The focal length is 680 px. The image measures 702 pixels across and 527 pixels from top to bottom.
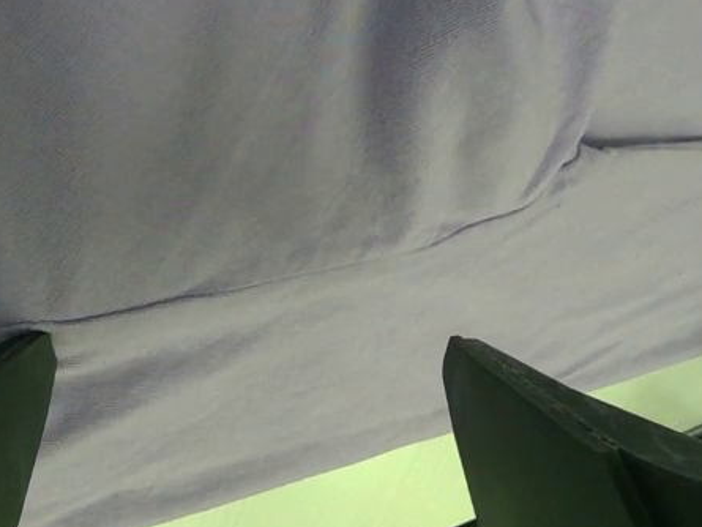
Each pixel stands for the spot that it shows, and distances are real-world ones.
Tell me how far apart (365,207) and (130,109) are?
0.214 ft

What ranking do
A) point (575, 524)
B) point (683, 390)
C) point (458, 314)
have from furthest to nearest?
1. point (683, 390)
2. point (458, 314)
3. point (575, 524)

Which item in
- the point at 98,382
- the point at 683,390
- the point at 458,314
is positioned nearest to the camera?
the point at 98,382

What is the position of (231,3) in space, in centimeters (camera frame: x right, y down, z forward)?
(-2.2, -4.6, 11.9)

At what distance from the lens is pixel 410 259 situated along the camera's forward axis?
0.196 meters

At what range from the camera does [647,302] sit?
30.9 centimetres

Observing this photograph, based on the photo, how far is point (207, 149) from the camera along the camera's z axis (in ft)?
0.438

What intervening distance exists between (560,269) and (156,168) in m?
0.163

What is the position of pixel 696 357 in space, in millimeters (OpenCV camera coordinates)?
(190, 52, 407)

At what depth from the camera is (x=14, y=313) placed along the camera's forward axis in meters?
0.128

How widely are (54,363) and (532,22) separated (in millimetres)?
133

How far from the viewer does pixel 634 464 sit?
0.269 feet

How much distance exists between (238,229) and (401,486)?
18.2 centimetres

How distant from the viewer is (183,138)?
12.9cm

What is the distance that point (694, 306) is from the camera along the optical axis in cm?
34.4

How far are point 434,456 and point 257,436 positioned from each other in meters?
0.109

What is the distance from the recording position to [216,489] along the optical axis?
21.4 cm

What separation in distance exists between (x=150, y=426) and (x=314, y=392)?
0.055 meters

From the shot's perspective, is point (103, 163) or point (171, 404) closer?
point (103, 163)

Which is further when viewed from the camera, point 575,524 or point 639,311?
point 639,311

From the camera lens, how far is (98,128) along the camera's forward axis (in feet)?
0.382

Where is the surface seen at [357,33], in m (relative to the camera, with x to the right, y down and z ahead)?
(0.001, -0.046, 0.139)

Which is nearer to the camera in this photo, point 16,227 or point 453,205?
point 16,227
